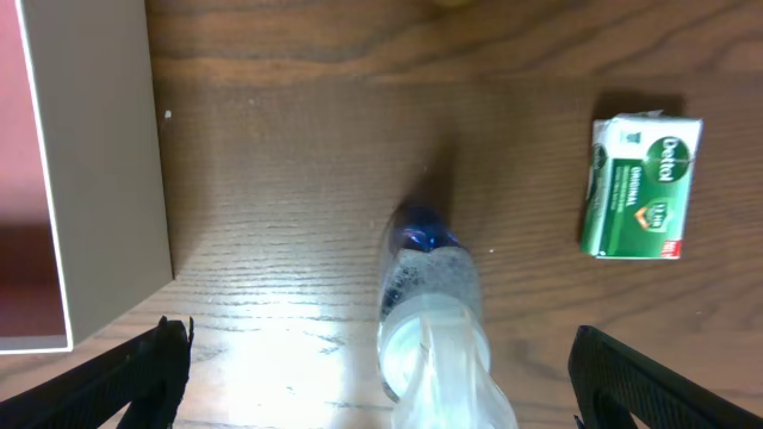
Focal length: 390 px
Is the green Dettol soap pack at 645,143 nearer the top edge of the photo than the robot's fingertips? yes
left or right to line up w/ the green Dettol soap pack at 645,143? right
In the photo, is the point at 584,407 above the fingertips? no
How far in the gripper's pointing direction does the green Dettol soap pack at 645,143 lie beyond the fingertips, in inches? 5.9
